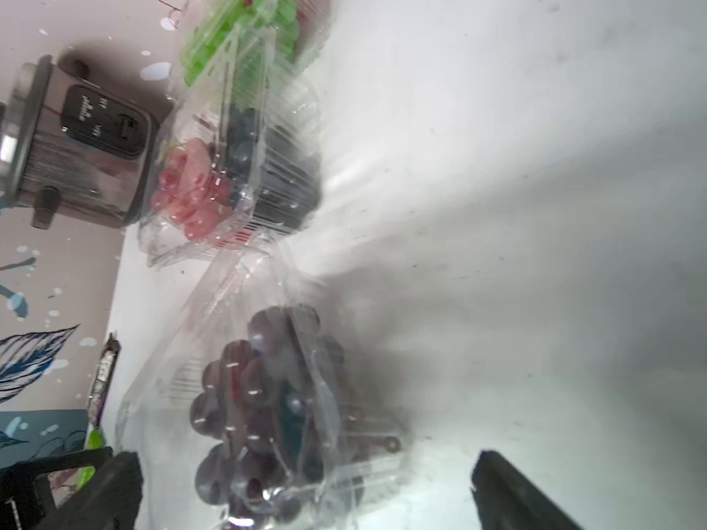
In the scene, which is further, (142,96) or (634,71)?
(142,96)

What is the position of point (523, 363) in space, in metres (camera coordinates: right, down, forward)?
(0.061, 0.034, 0.142)

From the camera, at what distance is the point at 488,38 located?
0.594ft

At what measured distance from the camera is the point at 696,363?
114 millimetres

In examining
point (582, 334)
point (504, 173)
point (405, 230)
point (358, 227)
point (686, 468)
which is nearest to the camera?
point (686, 468)

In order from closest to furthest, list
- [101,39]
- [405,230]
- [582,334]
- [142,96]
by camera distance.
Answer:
[582,334], [405,230], [101,39], [142,96]

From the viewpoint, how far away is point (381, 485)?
0.551ft

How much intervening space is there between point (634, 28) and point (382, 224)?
4.62 inches

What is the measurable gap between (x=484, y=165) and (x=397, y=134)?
0.191 ft

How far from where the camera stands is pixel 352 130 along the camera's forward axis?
0.235 meters

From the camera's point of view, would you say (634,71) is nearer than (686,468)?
No

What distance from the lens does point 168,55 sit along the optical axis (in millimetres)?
491

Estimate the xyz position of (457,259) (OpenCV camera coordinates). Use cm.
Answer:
(4.5, -0.2, 16.8)

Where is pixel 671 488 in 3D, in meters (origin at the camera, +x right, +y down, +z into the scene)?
(0.087, 0.058, 0.112)

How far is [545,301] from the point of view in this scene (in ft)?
0.465

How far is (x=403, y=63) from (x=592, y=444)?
0.632ft

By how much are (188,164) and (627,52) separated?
0.262 m

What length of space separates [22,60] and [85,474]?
565 mm

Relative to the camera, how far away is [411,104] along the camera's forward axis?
205mm

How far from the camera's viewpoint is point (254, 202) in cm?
19.6

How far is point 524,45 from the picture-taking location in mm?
168

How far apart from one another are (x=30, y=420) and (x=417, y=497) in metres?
0.714

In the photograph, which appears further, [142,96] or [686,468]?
[142,96]
